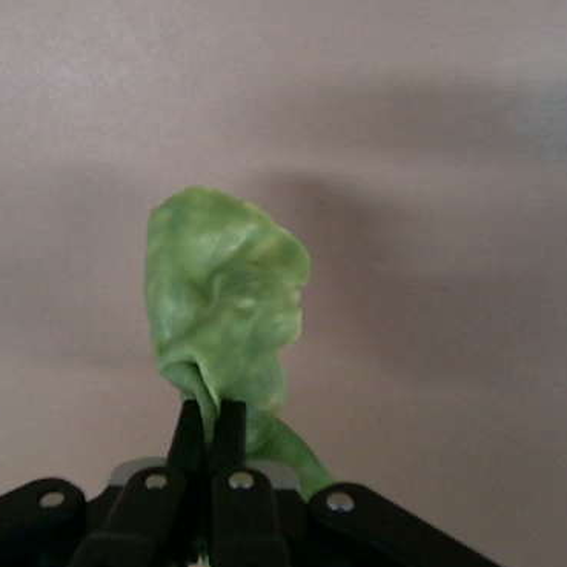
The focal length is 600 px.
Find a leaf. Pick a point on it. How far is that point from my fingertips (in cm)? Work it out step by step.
Where the fingertips would meet: at (213, 453), depth ≈ 16.4 cm
Leaf: at (218, 298), depth ≈ 16.1 cm
Ahead = object depth - fingertip depth = 16.1 - 16.4 = -0.3 cm
Right of the fingertips ≈ 0.2 cm
Down from the fingertips ≈ -4.3 cm
Distance = sqrt(ahead^2 + right^2 + down^2) = sqrt((-0.3)^2 + 0.2^2 + (-4.3)^2) = 4.3 cm
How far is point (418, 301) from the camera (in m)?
0.293
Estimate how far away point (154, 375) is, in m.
0.306
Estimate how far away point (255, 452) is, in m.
0.152
